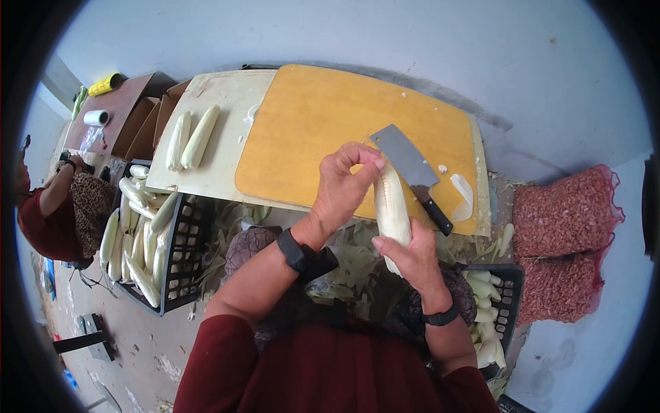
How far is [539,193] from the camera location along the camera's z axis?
0.61 metres

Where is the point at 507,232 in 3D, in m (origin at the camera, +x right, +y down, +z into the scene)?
(0.793, 0.116, 0.751)

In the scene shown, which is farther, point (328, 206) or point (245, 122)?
point (245, 122)

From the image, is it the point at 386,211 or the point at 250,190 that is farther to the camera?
the point at 250,190

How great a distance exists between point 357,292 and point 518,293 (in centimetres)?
58.9

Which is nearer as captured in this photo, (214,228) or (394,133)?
(394,133)

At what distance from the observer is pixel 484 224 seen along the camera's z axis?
1.564 ft

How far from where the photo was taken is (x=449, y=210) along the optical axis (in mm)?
460

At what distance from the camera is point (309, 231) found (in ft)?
0.81

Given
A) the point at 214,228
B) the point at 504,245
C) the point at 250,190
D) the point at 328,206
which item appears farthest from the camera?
the point at 504,245

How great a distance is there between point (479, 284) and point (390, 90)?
0.65 metres

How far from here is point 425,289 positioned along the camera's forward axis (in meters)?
0.27

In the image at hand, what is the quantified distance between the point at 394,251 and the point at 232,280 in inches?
8.61

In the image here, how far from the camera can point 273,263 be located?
249mm

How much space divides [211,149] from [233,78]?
0.815 ft

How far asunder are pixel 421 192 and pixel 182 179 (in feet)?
1.86

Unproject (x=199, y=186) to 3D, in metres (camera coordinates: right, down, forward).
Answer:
(-0.324, -0.049, 0.418)

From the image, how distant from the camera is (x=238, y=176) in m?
0.41

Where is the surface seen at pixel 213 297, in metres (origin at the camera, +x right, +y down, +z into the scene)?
(-0.170, 0.124, 0.235)

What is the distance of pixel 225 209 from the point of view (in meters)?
0.70

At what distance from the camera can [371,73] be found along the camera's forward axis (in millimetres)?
530

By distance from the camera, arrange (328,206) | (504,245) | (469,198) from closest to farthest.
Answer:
(328,206)
(469,198)
(504,245)

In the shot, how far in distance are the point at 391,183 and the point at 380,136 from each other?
0.782ft
